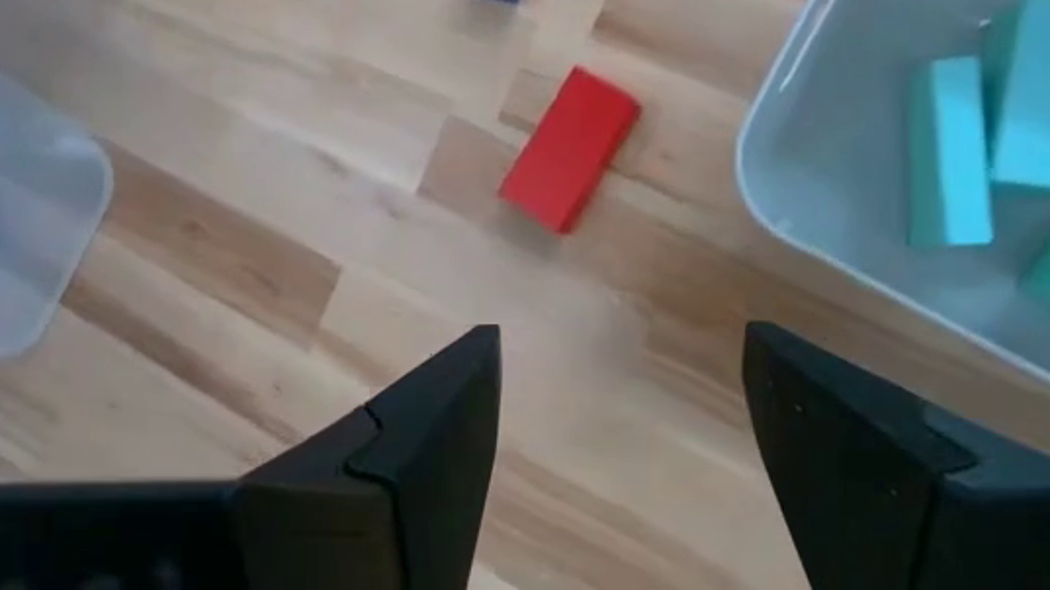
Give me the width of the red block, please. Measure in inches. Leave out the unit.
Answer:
1.3
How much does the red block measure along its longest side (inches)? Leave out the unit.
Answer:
2.4
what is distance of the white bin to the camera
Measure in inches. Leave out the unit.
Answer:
9.6
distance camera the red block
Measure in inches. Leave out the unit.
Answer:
9.8
